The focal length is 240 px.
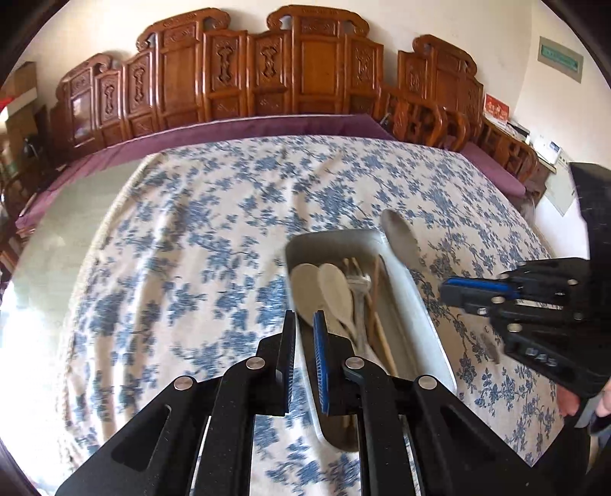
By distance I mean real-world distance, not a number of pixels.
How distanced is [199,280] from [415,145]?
68.3 cm

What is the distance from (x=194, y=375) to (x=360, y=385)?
0.19 meters

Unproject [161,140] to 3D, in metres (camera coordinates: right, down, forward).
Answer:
(-0.650, -0.539, 0.819)

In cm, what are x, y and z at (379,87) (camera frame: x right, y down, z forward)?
(39.1, -91.3, 95.4)

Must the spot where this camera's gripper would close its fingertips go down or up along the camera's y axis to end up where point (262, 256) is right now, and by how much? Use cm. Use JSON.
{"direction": "up", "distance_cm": 3.8}

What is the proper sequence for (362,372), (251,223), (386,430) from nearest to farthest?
(386,430), (362,372), (251,223)

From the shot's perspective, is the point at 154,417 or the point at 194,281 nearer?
the point at 154,417

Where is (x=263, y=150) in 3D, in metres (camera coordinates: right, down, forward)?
(-0.093, -0.245, 0.482)

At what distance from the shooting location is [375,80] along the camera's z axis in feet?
3.08

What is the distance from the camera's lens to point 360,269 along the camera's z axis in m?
0.28

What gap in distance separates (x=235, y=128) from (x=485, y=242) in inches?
38.60

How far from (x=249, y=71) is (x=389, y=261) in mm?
1154

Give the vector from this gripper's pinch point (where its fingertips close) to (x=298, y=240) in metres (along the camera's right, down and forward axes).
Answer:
(-0.006, -0.055, 0.114)

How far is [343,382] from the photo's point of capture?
74 millimetres

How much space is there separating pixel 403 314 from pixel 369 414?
0.674 ft

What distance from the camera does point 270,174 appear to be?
0.42 metres

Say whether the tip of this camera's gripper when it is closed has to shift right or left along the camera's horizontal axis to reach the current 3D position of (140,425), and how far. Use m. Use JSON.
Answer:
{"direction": "left", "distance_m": 0.048}

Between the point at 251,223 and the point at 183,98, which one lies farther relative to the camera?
the point at 183,98

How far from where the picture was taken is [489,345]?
0.727 ft

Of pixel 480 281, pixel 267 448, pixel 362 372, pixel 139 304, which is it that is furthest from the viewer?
pixel 139 304

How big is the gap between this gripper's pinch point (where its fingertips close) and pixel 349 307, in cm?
11.1

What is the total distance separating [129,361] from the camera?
186 mm

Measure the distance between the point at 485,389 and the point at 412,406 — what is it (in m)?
0.24

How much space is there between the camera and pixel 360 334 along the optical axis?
0.21m

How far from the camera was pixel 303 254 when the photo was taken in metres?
0.26

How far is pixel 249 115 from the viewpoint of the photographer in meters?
0.99

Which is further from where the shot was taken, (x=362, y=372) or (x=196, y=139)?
(x=196, y=139)
